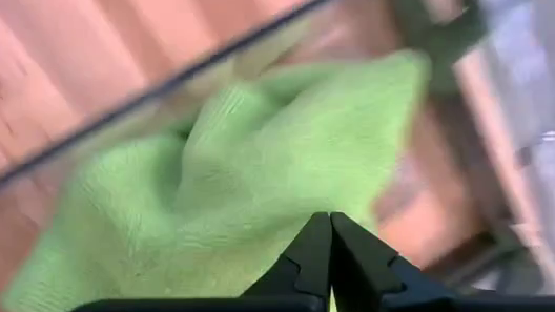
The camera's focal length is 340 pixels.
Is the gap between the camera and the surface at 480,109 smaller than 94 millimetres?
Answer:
No
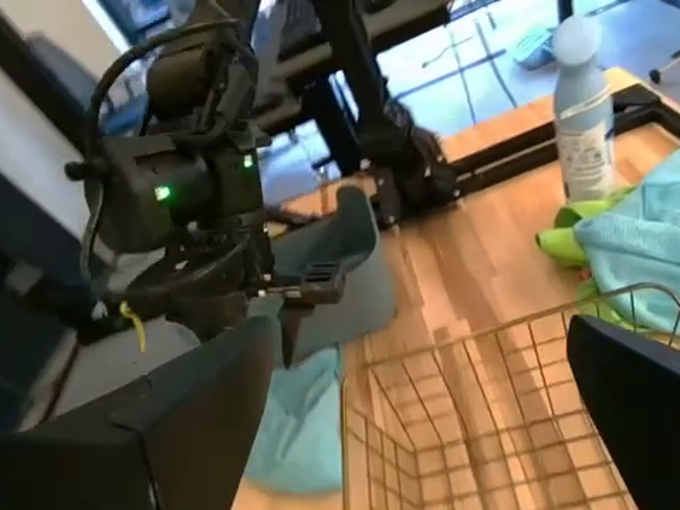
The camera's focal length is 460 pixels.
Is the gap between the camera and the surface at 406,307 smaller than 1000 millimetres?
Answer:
Yes
